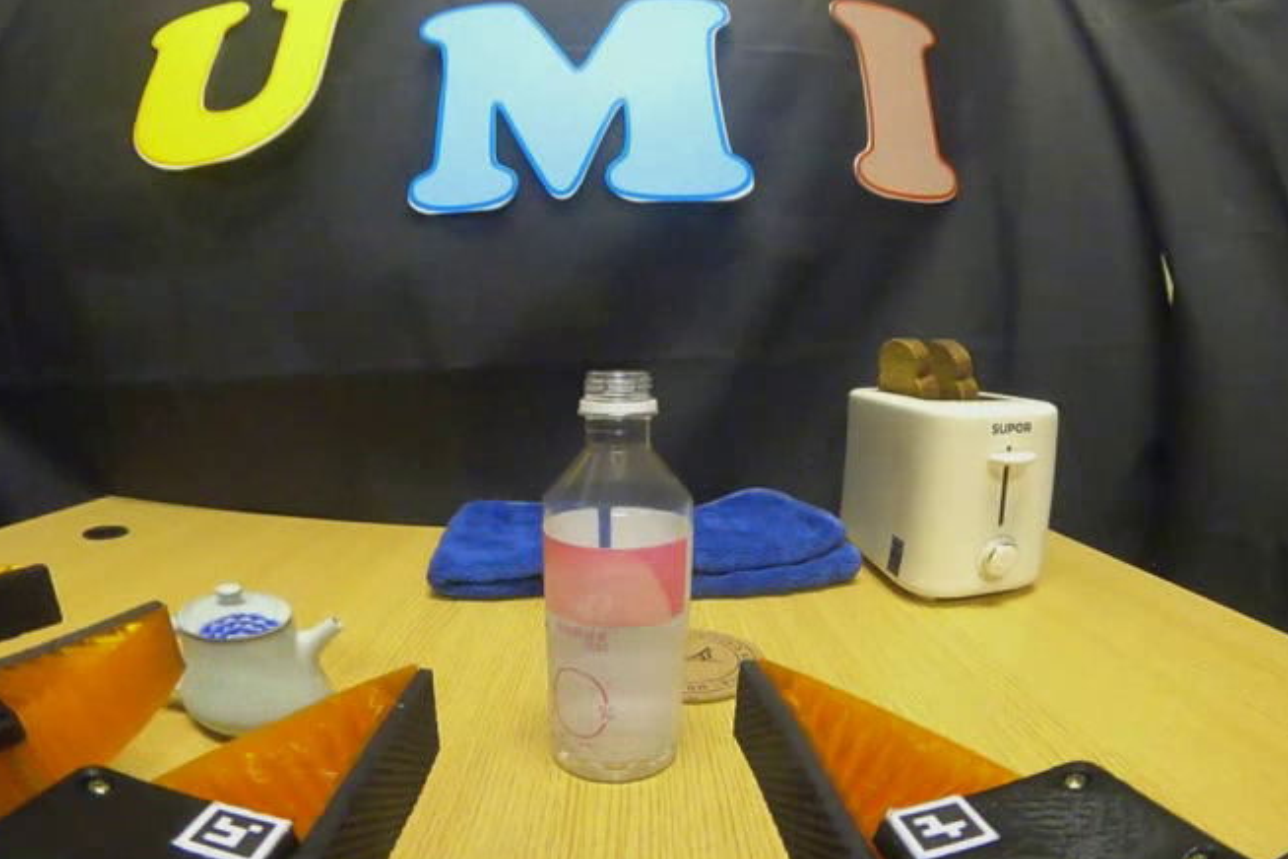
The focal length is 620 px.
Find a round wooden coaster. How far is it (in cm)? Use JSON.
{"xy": [711, 653], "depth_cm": 35.1}
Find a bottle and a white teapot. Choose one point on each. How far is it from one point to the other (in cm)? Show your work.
Bottle: pixel (617, 505), depth ~ 21.3 cm
White teapot: pixel (257, 678), depth ~ 23.5 cm
Offset across the image ~ 19.3 cm
Depth offset = 23.5 - 21.3 = 2.2 cm
Distance = sqrt(offset across the image**2 + depth offset**2) = sqrt(19.3**2 + 2.2**2) = 19.4 cm
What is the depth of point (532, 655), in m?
0.362
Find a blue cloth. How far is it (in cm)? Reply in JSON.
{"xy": [774, 544], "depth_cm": 45.9}
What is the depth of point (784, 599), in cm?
42.9
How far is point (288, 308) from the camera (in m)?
0.610
